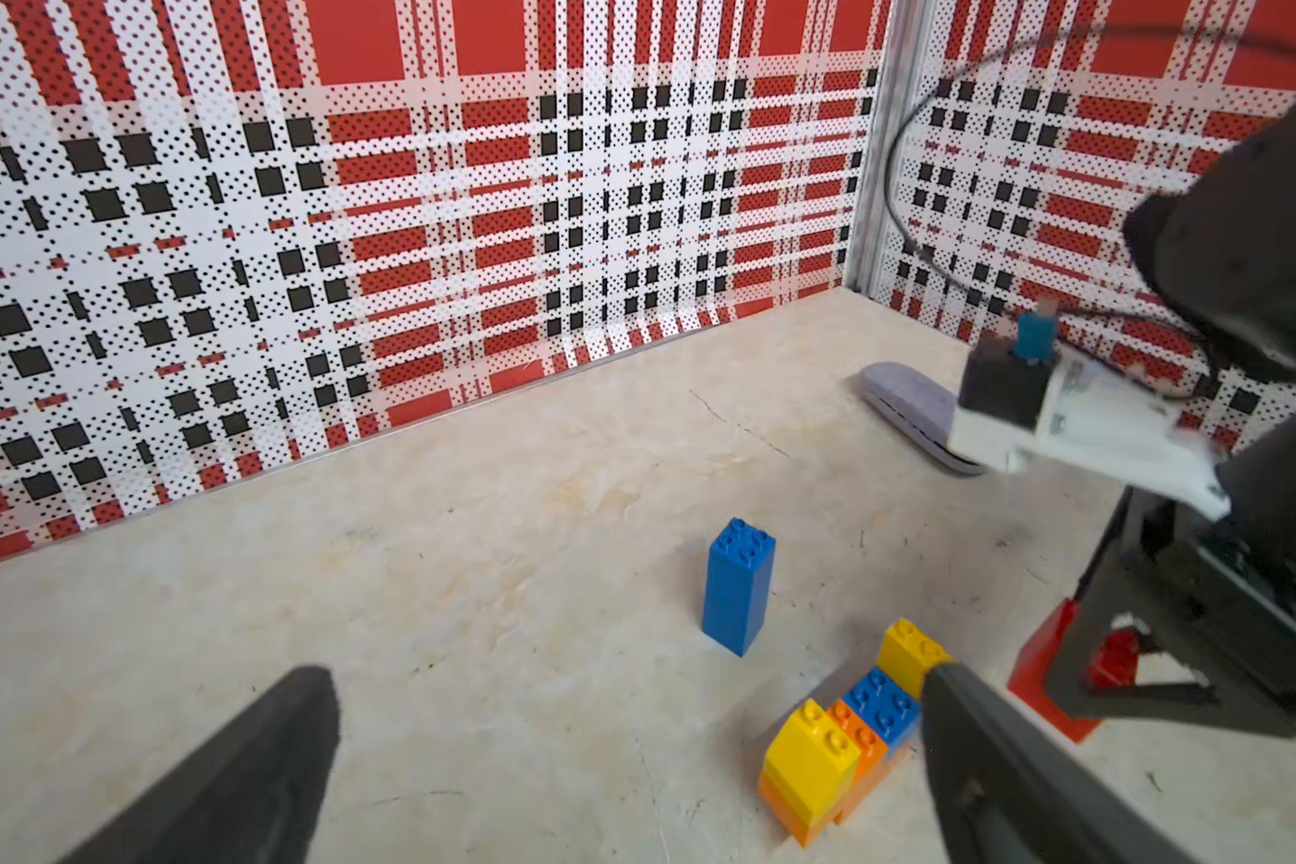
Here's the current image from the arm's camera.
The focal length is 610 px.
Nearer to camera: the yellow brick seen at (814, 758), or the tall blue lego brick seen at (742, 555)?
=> the yellow brick
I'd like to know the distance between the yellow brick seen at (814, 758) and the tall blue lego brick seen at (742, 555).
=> 10.8 centimetres
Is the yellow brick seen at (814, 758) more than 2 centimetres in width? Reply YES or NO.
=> YES
